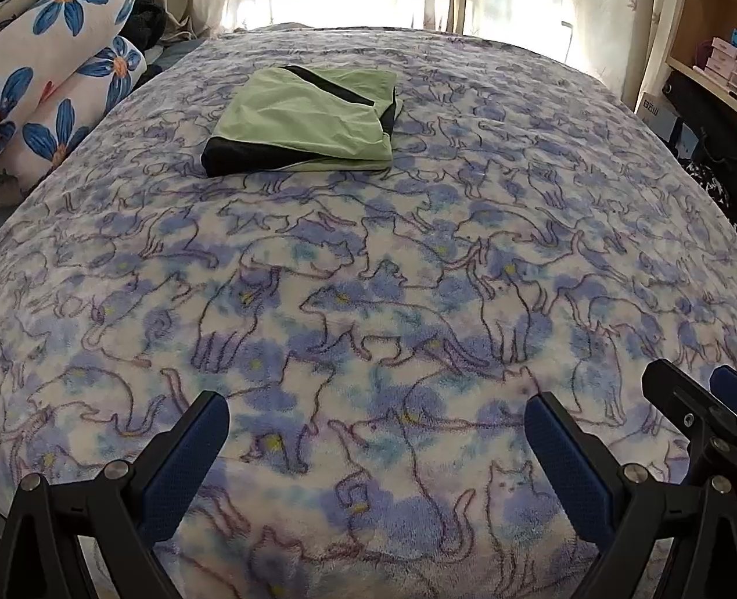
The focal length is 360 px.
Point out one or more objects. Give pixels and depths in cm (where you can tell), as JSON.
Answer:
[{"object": "rolled flower-print quilt", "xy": [27, 104]}, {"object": "bed", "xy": [578, 203], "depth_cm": 45.6}]

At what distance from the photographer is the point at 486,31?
1058 mm

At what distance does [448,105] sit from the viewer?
2.009 ft

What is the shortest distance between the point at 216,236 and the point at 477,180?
34.7cm

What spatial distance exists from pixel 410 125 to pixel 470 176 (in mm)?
159

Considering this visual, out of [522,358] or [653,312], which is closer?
[522,358]

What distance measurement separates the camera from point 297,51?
31.47 inches

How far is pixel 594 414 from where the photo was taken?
0.823ft

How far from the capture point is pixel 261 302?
31.9 cm

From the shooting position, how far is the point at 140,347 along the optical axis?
0.896 ft

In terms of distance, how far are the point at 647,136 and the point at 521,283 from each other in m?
0.732

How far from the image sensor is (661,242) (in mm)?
416

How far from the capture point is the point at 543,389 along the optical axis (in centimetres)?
26.9

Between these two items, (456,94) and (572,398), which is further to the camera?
(456,94)

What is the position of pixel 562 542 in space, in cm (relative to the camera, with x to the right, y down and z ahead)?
(13.2, 16.6, 17.5)

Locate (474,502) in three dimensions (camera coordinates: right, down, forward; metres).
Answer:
(0.070, 0.135, 0.203)

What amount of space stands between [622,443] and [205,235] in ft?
1.546

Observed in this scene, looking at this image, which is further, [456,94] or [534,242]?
[456,94]
